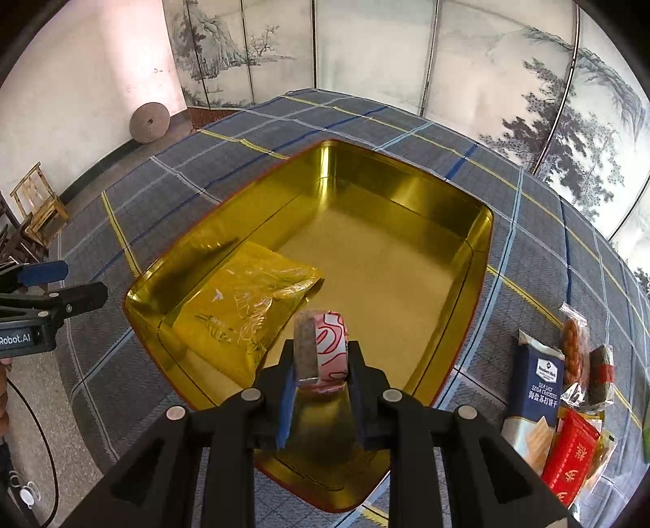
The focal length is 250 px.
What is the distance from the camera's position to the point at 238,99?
1211mm

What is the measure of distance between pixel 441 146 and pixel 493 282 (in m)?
0.270

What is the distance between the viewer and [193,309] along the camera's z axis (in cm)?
15.3

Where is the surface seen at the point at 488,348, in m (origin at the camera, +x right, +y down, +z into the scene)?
(0.129, 0.052, 0.155)

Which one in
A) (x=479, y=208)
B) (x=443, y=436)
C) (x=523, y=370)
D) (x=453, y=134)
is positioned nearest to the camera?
(x=443, y=436)

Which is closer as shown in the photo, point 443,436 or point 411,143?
point 443,436

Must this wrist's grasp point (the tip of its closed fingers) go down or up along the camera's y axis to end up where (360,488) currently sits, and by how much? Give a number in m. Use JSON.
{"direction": "down", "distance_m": 0.085}

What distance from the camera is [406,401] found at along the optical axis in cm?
7.1

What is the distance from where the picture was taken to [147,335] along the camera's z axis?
0.418ft

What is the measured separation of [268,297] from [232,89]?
5.471 feet

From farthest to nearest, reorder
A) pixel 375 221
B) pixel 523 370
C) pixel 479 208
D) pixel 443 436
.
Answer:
pixel 375 221 > pixel 479 208 > pixel 523 370 > pixel 443 436

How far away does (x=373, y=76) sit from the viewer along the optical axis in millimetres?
740

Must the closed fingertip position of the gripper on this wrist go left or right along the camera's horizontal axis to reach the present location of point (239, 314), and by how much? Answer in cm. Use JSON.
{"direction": "left", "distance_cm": 5.1}

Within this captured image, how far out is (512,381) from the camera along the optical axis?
0.448 feet

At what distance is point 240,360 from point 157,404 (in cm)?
7.7

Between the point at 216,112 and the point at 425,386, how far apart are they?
2.003 m

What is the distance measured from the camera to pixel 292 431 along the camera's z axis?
0.425 ft

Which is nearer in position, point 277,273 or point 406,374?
point 406,374

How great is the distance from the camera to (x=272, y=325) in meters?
0.156

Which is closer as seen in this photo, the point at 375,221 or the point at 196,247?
the point at 196,247

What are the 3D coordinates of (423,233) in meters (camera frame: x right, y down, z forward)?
(0.096, -0.045, 0.216)

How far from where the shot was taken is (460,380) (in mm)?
144

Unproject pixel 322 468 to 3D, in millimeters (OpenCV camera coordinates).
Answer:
(1, 110, 116)

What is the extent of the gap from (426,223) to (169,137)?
2.740m

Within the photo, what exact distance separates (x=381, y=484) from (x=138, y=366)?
187 mm

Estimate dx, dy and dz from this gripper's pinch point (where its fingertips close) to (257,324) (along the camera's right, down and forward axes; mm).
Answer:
(-39, -10, 18)

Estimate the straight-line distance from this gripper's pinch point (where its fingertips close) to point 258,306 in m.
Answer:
0.050
